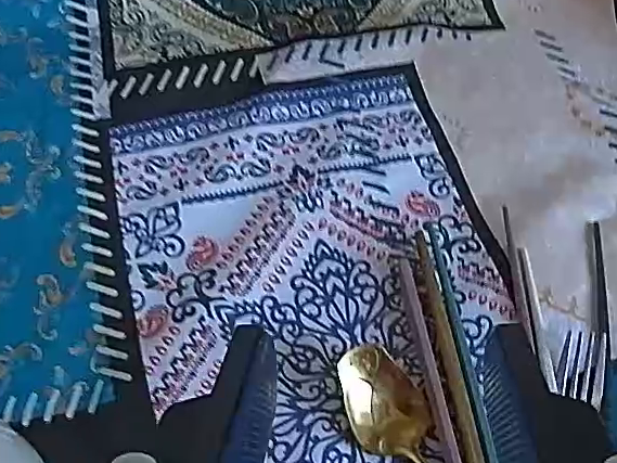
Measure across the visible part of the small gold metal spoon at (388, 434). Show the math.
Physical size ≈ 3.1 cm
Edge pixels: (356, 443), (431, 424)
Apparent size = √((431 − 356)² + (443 − 424)²) = 77 px
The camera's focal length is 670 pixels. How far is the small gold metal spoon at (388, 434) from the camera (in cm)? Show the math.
Depth = focal length × physical size / apparent size = 670 × 3.1 / 77 = 27.0 cm
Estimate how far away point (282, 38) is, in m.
0.375
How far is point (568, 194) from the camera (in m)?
0.343
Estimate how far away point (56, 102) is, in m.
0.323
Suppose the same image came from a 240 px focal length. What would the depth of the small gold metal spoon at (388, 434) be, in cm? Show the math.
Depth = focal length × physical size / apparent size = 240 × 3.1 / 77 = 9.7 cm
